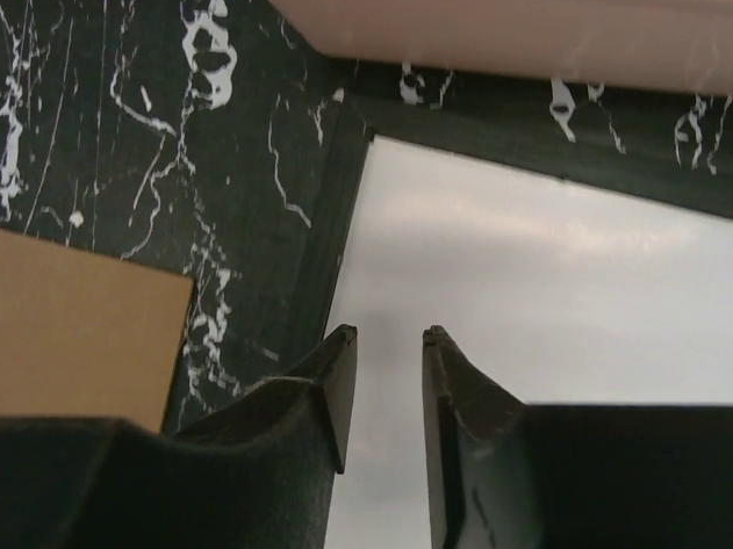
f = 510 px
- Tell me whether pixel 515,226 is closer to the camera than pixel 0,178. Answer yes or no.
= Yes.
- Please tell me whether pixel 58,388 or pixel 527,63 is farther from the camera.
= pixel 58,388
- does the camera sit more than 5 inches from pixel 365,460
Answer yes or no.
= Yes.
- How much distance lies between pixel 515,226 and pixel 0,178, point to point in inches?
= 9.5
- How far is pixel 376,109 from me, looking through this camera in inches?
= 8.7
- What distance is pixel 423,179 from the camera at in inches?
= 8.6
- How far is pixel 376,109 located from pixel 527,63 in inches?
= 2.6
- What's the distance between pixel 365,460 and pixel 423,179 in inches?
= 5.0
